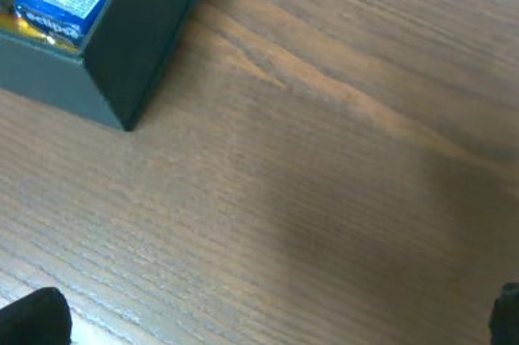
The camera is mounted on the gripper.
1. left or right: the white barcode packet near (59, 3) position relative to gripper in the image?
Left
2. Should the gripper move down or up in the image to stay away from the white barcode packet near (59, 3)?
Down
